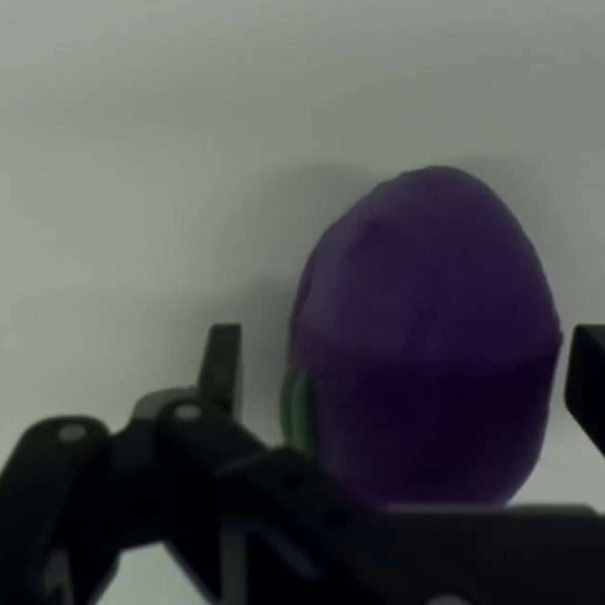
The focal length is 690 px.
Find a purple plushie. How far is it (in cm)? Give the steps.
Pixel: (427, 335)
Edge pixels: (290, 335), (561, 335)
Span in pixels = 561 - 290 = 271 px
Real span: about 6.1 cm
Depth = focal length * real span / span in pixels = 690 * 6.1 / 271 = 15.5 cm
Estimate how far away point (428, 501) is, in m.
0.15
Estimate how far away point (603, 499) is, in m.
0.20
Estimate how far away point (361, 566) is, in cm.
7.6
